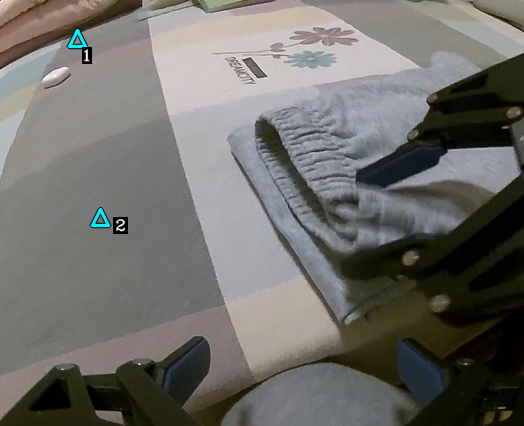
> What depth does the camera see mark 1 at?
29.8 inches
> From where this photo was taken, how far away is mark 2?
11.3 inches
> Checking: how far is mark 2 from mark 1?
29.8 inches
